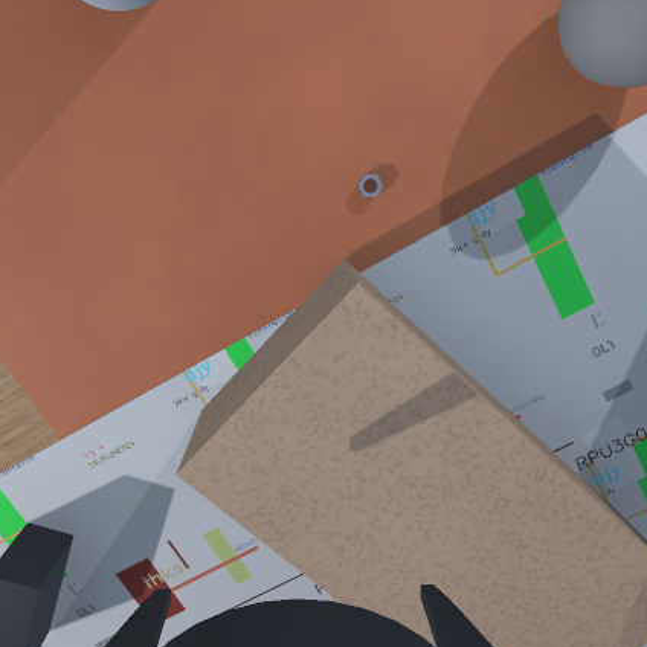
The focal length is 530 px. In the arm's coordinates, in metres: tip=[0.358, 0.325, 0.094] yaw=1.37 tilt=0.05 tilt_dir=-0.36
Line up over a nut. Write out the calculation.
Nut: pixel (377, 185)
Where the gripper would land: (295, 521)
Offset right in the picture ≈ 0.038 m
Offset up in the picture ≈ 0.128 m
Picture right, in the arm's axes = (cos(yaw), sin(yaw)) = (cos(1.37), sin(1.37)) = (0.199, 0.980)
Picture up, in the arm's axes = (-sin(yaw), cos(yaw)) = (-0.980, 0.199)
Move = offset right × picture right + offset up × picture up = 0.038 × (0.199, 0.980) + 0.128 × (-0.980, 0.199) = (-0.118, 0.063) m
Goal = tip + move = (0.358, 0.325) + (-0.118, 0.063) = (0.240, 0.388) m
Distance to move = √((-0.118)² + 0.063²) = 0.134 m
Lined up before the move (within 0.02 m)? 0.134 ≥ 0.02, so no
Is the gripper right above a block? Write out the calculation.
Block: pixel (19, 605)
Where the gripper would land: (295, 521)
Offset right in the picture ≈ -0.129 m
Offset up in the picture ≈ -0.060 m
Picture right, in the arm's axes = (cos(yaw), sin(yaw)) = (cos(1.37), sin(1.37)) = (0.199, 0.980)
Picture up, in the arm's axes = (-sin(yaw), cos(yaw)) = (-0.980, 0.199)
Move = offset right × picture right + offset up × picture up = -0.129 × (0.199, 0.980) + (-0.060) × (-0.980, 0.199) = (0.033, -0.138) m
Goal = tip + move = (0.358, 0.325) + (0.033, -0.138) = (0.391, 0.187) m
Distance to move = √(0.033² + (-0.138)²) = 0.142 m
Lined up (within 0.02 m)? 0.142 ≥ 0.02, so no
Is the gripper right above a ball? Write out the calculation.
Ball: pixel (646, 11)
Where the gripper would land: (295, 521)
Offset right in the picture ≈ 0.119 m
Offset up in the picture ≈ 0.183 m
Picture right, in the arm's axes = (cos(yaw), sin(yaw)) = (cos(1.37), sin(1.37)) = (0.199, 0.980)
Picture up, in the arm's axes = (-sin(yaw), cos(yaw)) = (-0.980, 0.199)
Move = offset right × picture right + offset up × picture up = 0.119 × (0.199, 0.980) + 0.183 × (-0.980, 0.199) = (-0.156, 0.153) m
Goal = tip + move = (0.358, 0.325) + (-0.156, 0.153) = (0.202, 0.478) m
Distance to move = √((-0.156)² + 0.153²) = 0.219 m
Lined up (within 0.02 m)? 0.219 ≥ 0.02, so no
